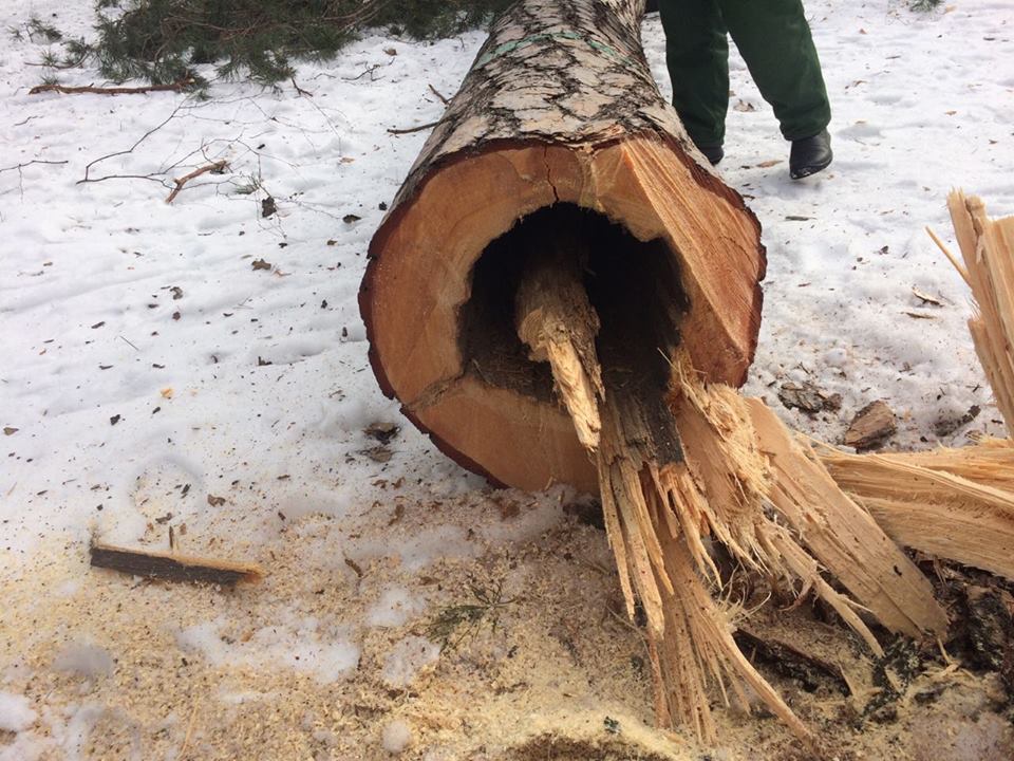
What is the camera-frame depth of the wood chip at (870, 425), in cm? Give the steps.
Opposite edges: (845, 445), (889, 406)
True size across the view ≈ 15.4 cm
Apparent size = sqrt((889 - 845)^2 + (445 - 406)^2) = 59 px
Focal length ≈ 700 px
Depth = focal length * true size / apparent size = 700 * 15.4 / 59 = 182.7 cm
